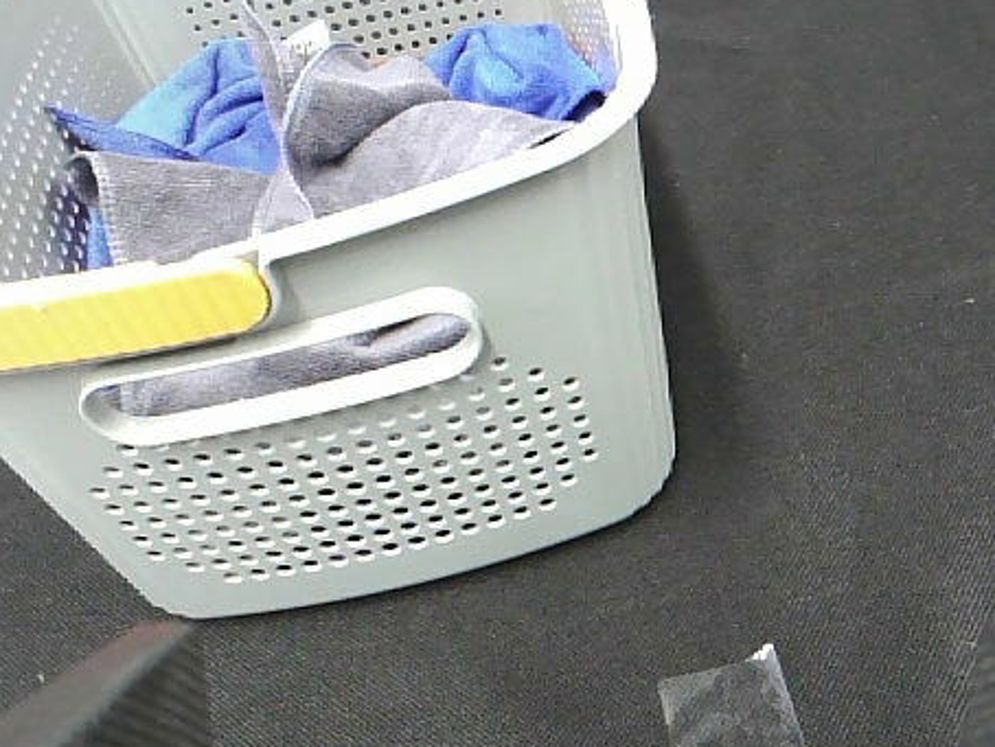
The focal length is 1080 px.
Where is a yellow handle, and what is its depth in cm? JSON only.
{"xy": [77, 320], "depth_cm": 29.1}
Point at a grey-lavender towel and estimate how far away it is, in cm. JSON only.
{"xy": [340, 132], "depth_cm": 45.2}
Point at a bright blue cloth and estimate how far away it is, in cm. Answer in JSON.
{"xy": [516, 66], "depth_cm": 50.7}
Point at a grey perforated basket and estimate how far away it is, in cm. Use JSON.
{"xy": [397, 465], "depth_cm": 36.9}
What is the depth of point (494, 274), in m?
0.32
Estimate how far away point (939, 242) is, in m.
0.51
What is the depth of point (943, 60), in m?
0.61
